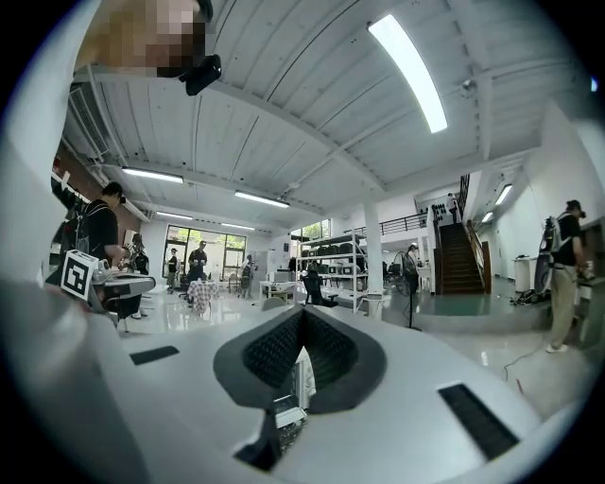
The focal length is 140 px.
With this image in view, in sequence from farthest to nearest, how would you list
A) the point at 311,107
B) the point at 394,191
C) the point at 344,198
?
the point at 344,198 > the point at 394,191 > the point at 311,107

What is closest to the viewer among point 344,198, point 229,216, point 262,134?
point 262,134

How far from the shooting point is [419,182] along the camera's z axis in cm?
219.0

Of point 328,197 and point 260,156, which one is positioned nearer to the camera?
point 260,156

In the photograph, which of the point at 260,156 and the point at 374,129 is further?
the point at 260,156

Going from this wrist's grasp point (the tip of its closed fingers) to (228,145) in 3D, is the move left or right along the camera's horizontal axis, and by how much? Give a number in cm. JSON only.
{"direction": "left", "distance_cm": 119.8}

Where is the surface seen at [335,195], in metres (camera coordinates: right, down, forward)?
(0.753, -1.020, 3.420)

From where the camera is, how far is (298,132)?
1.51m

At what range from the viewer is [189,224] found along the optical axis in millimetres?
4796

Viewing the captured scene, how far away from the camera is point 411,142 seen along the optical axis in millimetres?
1596

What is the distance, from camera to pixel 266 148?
2.02 metres

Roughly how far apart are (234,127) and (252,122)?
0.922 ft

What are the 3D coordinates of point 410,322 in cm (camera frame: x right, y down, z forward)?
(189.6, 154.8, 198.2)

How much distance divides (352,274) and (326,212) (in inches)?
81.33

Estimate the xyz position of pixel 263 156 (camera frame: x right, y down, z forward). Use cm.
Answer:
(-70.0, -135.5, 219.1)

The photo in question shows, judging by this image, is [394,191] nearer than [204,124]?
No

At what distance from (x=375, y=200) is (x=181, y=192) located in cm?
501.6

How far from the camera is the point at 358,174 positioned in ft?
7.38

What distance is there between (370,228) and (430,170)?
5.526ft

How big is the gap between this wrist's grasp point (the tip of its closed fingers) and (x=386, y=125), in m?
2.27

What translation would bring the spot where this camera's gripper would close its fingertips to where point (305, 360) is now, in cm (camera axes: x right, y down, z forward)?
(1.1, 33.3, 25.6)

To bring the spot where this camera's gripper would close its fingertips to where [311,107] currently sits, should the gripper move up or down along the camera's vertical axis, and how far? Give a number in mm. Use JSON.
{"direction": "up", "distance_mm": 1571}

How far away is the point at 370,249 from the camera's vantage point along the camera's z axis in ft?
9.55

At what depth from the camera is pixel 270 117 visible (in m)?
1.30

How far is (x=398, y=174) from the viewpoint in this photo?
2381 mm

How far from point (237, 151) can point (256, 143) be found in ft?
1.33

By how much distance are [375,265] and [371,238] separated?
573 mm
